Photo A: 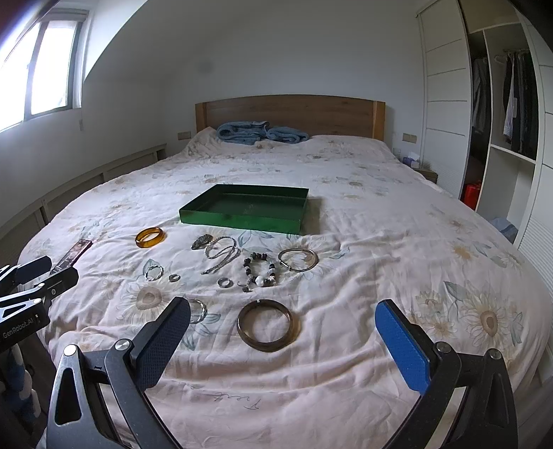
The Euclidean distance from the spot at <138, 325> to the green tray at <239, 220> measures 30.3 cm.
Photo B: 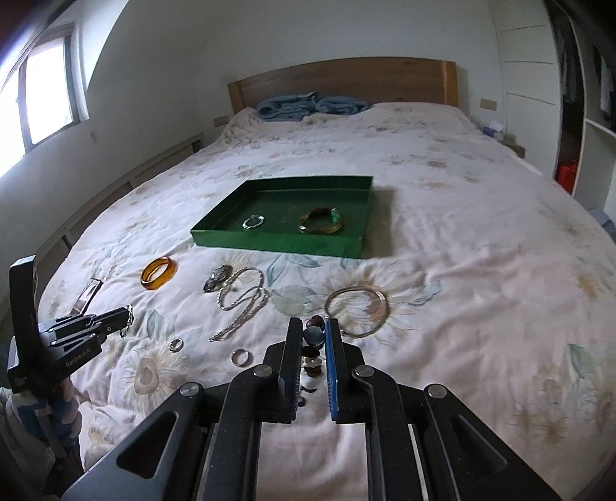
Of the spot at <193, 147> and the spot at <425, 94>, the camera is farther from the spot at <193, 147>.
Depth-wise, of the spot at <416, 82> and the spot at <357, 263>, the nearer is the spot at <357, 263>.
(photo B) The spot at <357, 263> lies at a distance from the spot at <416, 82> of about 180.6 cm.
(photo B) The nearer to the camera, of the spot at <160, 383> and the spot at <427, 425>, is the spot at <427, 425>.
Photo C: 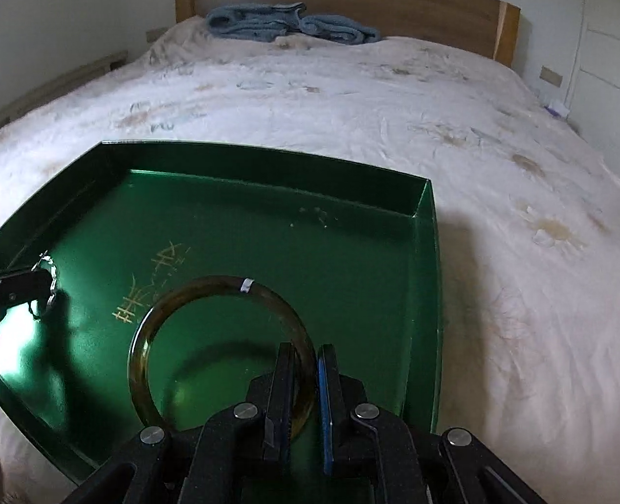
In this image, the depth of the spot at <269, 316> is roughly 14.2 cm.
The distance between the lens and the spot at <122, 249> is 17.3 cm.
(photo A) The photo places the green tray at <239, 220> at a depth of 47.7 cm.
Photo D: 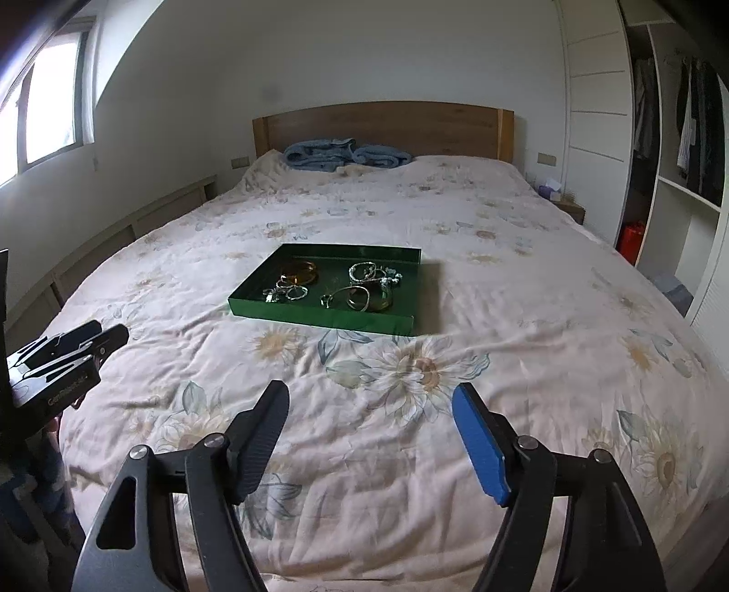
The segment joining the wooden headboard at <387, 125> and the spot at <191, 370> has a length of 186.2 cm.
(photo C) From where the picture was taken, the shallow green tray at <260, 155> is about 21.1 cm away.
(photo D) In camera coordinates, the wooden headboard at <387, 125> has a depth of 158.8 cm.
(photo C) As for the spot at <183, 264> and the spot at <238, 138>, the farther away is the spot at <238, 138>.
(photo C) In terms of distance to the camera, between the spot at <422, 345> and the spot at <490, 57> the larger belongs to the spot at <490, 57>.
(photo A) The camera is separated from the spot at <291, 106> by 182.4 cm.
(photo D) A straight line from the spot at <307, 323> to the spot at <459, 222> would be 56.5 cm long.
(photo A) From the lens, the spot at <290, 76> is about 174.3 cm away.
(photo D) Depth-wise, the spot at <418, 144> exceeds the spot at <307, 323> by 122.5 cm.
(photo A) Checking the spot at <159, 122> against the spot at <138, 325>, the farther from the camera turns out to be the spot at <159, 122>.
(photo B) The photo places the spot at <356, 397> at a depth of 6.6 cm.
